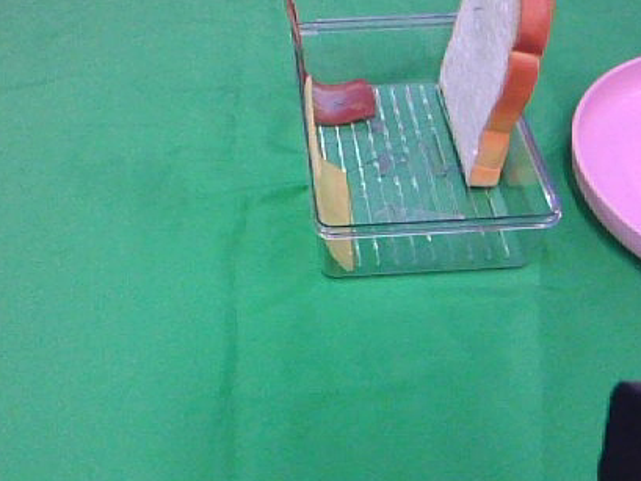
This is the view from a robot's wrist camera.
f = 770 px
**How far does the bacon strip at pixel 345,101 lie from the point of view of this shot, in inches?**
20.8in

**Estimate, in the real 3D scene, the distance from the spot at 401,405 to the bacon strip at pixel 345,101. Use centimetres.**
22.4cm

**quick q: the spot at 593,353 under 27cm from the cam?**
no

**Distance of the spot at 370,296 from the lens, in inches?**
17.3in

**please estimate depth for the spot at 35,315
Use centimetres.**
42.3cm

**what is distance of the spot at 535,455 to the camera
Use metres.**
0.381m

